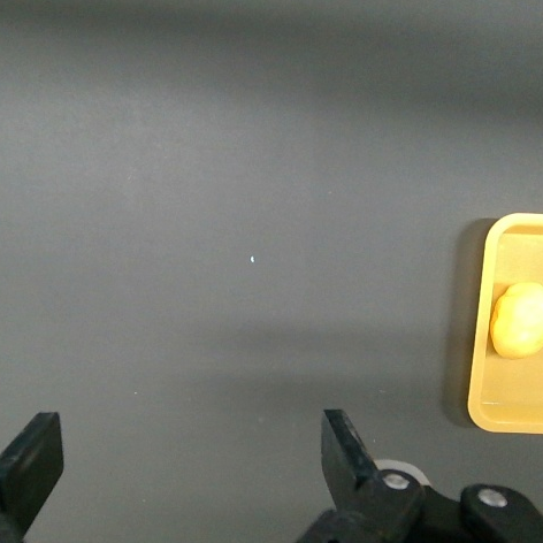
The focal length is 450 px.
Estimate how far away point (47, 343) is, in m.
0.543
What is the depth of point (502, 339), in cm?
51.0
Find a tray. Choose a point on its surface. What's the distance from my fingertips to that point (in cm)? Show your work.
Where the fingertips would meet: pixel (193, 440), depth ≈ 16.4 cm
Tray: pixel (533, 394), depth ≈ 55.1 cm
Ahead = object depth - fingertip depth = 55.1 - 16.4 = 38.7 cm
Right of the fingertips ≈ 40.0 cm
Down from the fingertips ≈ 9.0 cm
Total distance = sqrt(ahead^2 + right^2 + down^2) = sqrt(38.7^2 + 40.0^2 + 9.0^2) = 56.4 cm
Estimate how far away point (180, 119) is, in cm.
52.1
